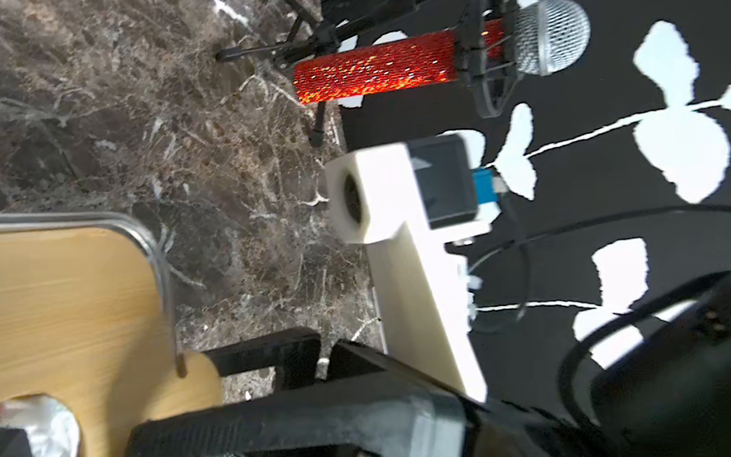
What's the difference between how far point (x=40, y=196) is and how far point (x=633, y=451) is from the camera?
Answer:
Behind point (x=633, y=451), at a greater camera distance, sits point (x=40, y=196), by 35 mm.
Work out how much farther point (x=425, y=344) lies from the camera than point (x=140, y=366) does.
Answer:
Relative to the camera, point (x=425, y=344) is deeper than point (x=140, y=366) by 31 mm.
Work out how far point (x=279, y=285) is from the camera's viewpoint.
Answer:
Point (x=279, y=285) lies at roughly 424 mm from the camera.
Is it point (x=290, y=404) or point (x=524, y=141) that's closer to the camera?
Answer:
Comparing point (x=290, y=404) and point (x=524, y=141), the smaller distance from the camera belongs to point (x=290, y=404).
